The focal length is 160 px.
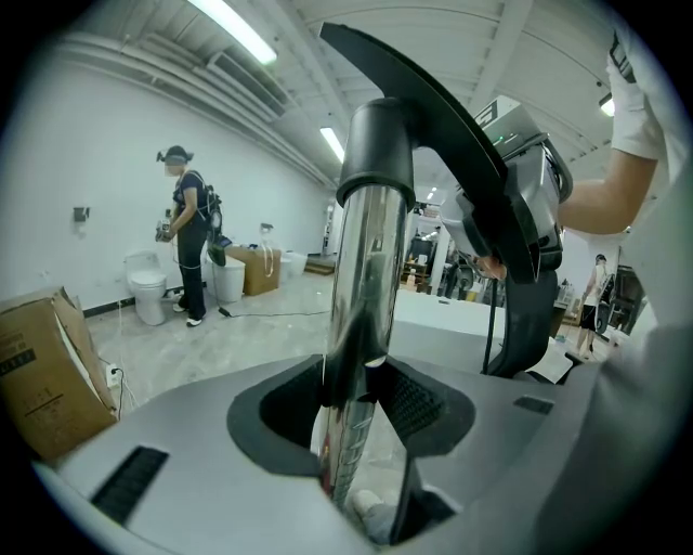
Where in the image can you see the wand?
(362,283)

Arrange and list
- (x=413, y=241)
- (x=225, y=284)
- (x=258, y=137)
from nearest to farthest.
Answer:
1. (x=225, y=284)
2. (x=258, y=137)
3. (x=413, y=241)

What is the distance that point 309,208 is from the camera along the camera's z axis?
4.310m

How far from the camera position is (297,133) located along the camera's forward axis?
2.397 metres

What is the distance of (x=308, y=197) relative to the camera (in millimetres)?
4155

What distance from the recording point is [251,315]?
1.603 meters

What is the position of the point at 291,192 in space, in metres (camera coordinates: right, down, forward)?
(-1.334, -1.942, 3.488)

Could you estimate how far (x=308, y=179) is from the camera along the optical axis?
12.921 feet

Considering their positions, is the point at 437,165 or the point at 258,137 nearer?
the point at 258,137

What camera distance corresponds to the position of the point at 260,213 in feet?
9.095

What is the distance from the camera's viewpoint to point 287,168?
312.7cm

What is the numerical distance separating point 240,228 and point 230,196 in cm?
55.2

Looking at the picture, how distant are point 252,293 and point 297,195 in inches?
107.84

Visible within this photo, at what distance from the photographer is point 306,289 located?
9.132 ft

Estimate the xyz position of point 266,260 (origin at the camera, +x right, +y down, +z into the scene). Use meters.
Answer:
(-1.186, -0.210, 2.224)

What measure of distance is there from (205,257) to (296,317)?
1573mm

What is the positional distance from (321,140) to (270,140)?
97.5 centimetres

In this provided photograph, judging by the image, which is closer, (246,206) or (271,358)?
(271,358)
